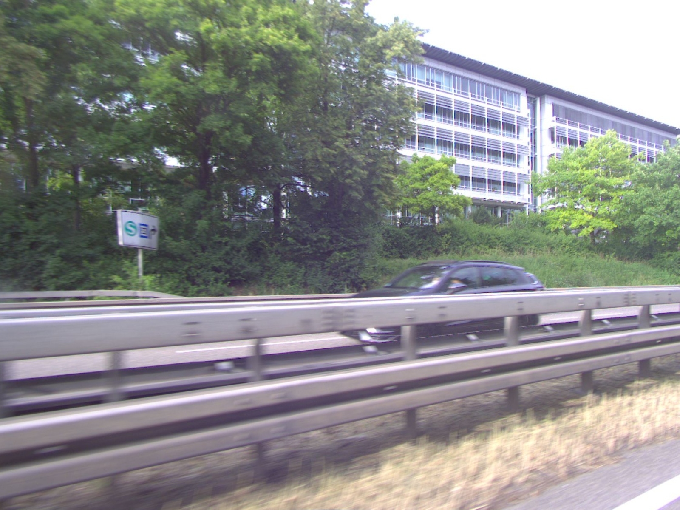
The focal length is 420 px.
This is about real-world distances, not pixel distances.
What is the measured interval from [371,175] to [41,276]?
12.2 meters

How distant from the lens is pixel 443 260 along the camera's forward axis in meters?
23.7

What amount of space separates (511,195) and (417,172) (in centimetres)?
2741

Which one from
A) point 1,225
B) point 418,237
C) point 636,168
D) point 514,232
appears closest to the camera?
point 1,225

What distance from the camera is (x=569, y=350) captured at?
4122mm

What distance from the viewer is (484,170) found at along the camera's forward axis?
160 feet

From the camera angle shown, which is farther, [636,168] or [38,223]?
[636,168]

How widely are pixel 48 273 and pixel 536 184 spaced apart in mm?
42265

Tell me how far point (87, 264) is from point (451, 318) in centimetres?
1442

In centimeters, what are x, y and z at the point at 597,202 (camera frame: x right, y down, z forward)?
(2376, -462, 3913)

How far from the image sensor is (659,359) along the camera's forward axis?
21.5ft

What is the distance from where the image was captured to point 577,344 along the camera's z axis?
13.3ft

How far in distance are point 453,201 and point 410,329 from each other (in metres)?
27.5

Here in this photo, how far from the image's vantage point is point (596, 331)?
4745 mm

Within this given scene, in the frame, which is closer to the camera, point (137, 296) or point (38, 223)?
point (137, 296)

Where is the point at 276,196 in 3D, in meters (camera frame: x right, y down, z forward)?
(-3.89, -3.46, 25.62)

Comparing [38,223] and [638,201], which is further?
[638,201]

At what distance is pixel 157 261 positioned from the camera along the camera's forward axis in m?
15.1

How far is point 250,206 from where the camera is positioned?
674 inches

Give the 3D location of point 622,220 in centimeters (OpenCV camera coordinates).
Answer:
(2497, -295, 3744)

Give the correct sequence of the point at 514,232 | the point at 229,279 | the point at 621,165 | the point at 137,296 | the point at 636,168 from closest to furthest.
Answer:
the point at 137,296 < the point at 229,279 < the point at 514,232 < the point at 636,168 < the point at 621,165

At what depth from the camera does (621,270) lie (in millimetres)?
31150

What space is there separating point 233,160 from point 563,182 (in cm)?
3560
